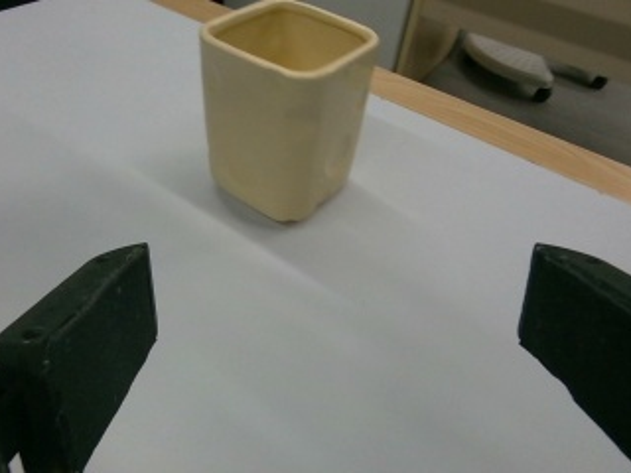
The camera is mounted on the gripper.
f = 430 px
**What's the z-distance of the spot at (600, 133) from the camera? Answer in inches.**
63.8 in.

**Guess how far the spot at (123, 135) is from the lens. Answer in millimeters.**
333 mm.

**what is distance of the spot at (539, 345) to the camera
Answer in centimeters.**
9.5 cm.

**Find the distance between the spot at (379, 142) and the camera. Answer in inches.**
14.3 in.

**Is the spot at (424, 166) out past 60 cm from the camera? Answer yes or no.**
No.

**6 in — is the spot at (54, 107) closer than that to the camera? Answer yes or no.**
No.

